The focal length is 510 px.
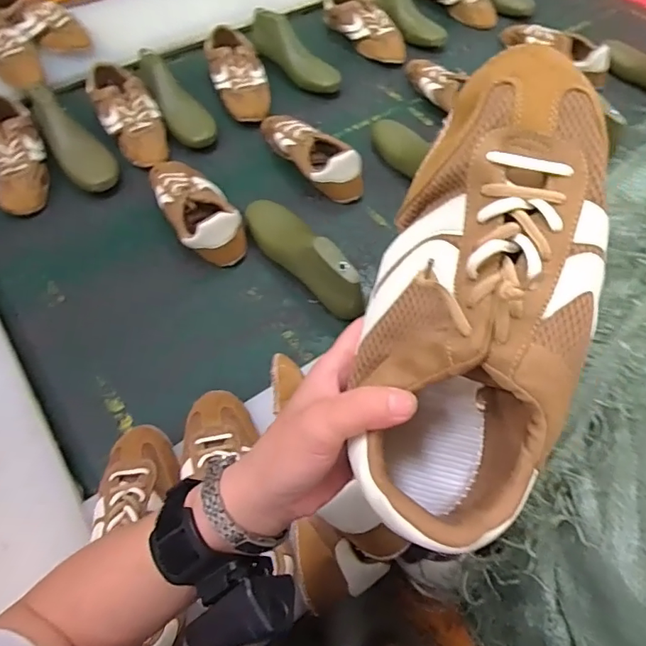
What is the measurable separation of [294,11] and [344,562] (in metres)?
1.290

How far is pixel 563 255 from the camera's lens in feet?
0.776

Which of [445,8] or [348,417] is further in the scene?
[445,8]

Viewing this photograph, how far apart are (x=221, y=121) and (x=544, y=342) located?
3.072 feet

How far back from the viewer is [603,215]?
9.47 inches

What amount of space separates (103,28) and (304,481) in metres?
1.173

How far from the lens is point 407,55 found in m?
1.175

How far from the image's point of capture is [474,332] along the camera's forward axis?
231mm

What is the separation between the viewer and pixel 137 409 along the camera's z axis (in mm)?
727

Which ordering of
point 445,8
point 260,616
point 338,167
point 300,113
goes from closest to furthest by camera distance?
point 260,616, point 338,167, point 300,113, point 445,8

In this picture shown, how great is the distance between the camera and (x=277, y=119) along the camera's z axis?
991mm

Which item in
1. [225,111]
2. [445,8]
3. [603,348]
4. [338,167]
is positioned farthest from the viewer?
[445,8]

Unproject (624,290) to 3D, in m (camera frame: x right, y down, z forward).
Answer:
(0.220, -0.023, 0.369)

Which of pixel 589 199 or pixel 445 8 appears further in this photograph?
pixel 445 8

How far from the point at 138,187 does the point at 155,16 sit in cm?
50.2

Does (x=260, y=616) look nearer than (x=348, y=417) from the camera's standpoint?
No

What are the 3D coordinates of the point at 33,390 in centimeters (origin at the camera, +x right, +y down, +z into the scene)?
(-38.5, 9.0, 67.3)

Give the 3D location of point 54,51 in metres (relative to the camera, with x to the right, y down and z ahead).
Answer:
(-0.559, -0.565, 1.057)

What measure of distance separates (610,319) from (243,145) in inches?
32.12

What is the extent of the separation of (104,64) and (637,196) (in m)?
1.000

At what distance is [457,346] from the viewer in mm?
234

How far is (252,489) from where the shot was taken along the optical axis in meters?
0.269

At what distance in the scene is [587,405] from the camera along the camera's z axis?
1.179 ft
